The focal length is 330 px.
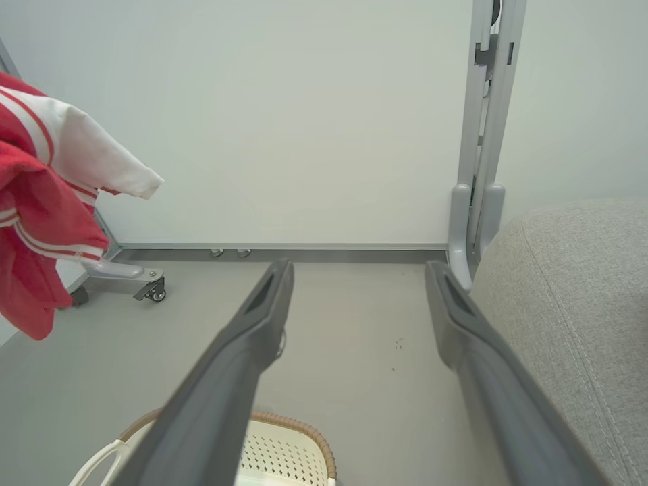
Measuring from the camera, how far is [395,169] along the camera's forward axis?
0.713 metres

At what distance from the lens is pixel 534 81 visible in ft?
1.841

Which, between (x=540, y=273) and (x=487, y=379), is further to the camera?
(x=540, y=273)

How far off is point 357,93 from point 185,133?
1.303 ft

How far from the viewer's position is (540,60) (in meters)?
0.541

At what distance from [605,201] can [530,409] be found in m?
0.467

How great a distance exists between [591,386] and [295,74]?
648 mm

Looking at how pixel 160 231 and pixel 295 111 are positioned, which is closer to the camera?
pixel 295 111

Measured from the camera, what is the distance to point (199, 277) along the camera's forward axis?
37.65 inches

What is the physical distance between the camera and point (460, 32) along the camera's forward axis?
548 millimetres

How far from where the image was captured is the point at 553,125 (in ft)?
1.949

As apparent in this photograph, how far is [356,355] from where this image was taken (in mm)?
666

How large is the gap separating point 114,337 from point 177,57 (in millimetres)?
648

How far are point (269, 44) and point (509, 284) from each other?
0.581 metres

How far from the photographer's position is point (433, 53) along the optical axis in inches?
22.61

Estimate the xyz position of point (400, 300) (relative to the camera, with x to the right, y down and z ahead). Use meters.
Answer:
(0.180, 0.136, 0.767)

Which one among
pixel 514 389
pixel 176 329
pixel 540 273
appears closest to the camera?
pixel 514 389

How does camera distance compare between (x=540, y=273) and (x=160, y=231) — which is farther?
(x=160, y=231)

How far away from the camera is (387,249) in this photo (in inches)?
32.95

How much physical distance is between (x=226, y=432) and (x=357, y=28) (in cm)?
66.3

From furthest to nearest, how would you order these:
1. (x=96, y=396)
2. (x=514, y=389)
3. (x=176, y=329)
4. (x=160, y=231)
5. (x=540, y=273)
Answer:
(x=160, y=231) > (x=176, y=329) > (x=96, y=396) > (x=540, y=273) > (x=514, y=389)

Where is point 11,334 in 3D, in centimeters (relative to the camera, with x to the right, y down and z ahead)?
(-67.6, 19.8, 73.6)

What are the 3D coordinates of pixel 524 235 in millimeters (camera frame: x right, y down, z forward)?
(248, -9, 393)
